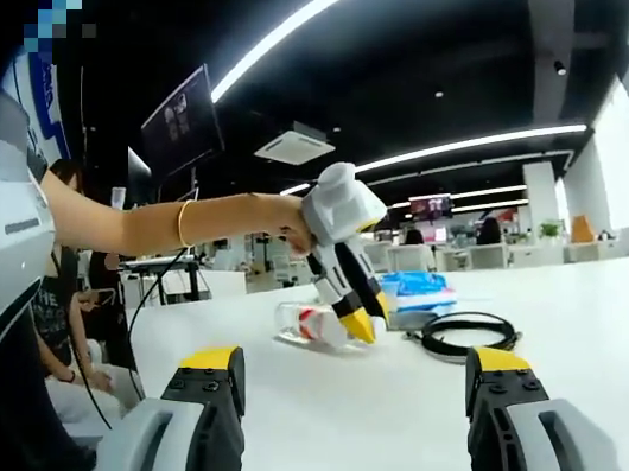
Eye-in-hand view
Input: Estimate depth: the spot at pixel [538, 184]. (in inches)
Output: I'd estimate 152.2 in.
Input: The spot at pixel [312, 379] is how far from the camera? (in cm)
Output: I'd say 23.0 cm.
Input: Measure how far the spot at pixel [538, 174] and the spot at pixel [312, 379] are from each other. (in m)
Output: Estimated: 6.297 m.
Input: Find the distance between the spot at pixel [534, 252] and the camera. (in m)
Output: It's 2.275 m away.
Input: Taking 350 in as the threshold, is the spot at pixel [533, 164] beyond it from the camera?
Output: No
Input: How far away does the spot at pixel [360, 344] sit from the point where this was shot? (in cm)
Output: 31.8 cm, roughly.
